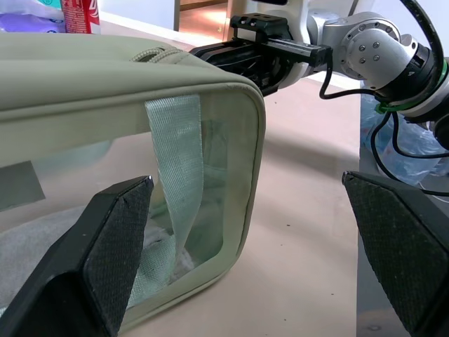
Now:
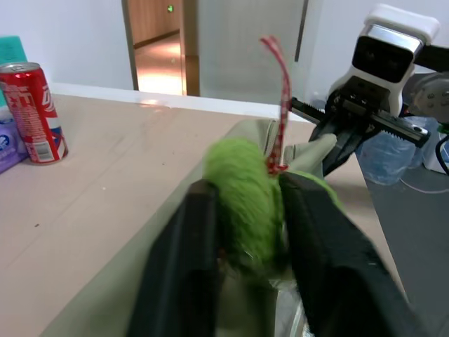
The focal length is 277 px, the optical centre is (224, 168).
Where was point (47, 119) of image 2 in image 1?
[90, 23]
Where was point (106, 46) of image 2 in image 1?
out of view
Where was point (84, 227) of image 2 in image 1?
hidden
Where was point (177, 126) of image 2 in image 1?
hidden
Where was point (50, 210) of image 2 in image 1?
hidden
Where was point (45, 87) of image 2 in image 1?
out of view
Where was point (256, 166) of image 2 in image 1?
moved
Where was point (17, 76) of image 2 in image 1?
out of view
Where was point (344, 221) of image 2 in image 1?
on the gripper
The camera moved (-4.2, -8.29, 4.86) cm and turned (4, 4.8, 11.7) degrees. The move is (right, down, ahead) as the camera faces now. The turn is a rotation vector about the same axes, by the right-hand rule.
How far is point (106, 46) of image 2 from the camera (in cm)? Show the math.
Same point in image 1: out of view, so can't triangulate
Estimated depth ~ 98.8 cm
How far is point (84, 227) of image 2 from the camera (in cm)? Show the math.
Same point in image 1: hidden, so can't triangulate
Estimated depth ~ 31.3 cm
